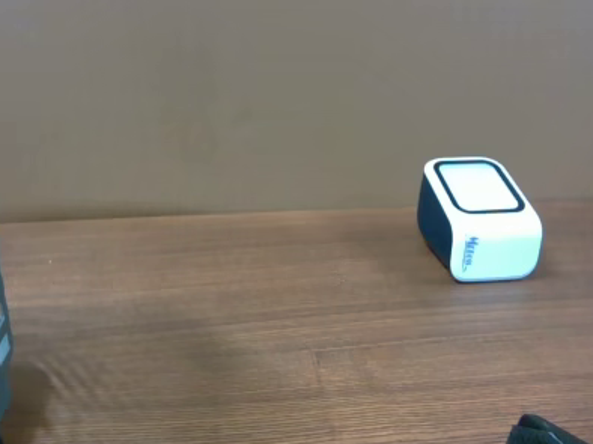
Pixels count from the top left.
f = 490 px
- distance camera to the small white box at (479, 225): 17.7 in.
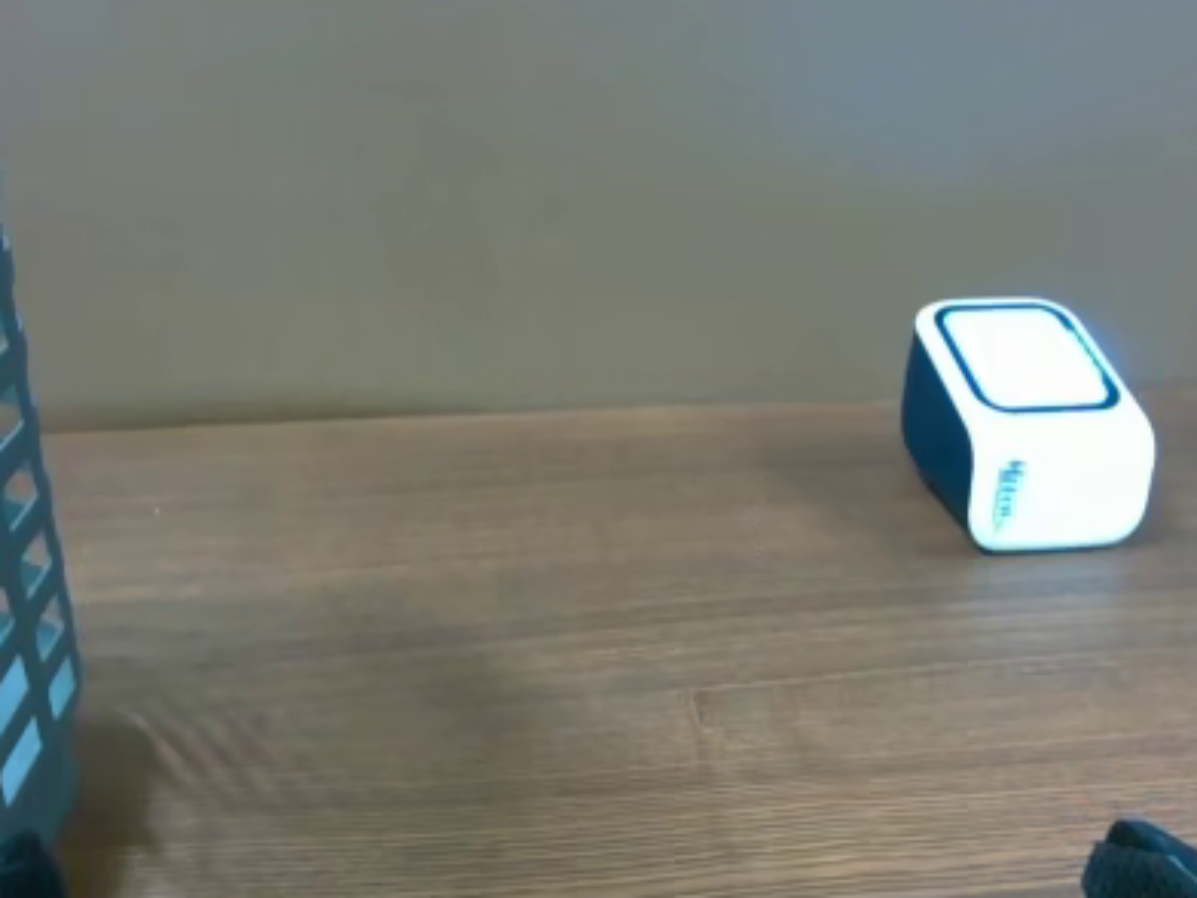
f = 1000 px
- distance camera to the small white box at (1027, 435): 17.7 in.
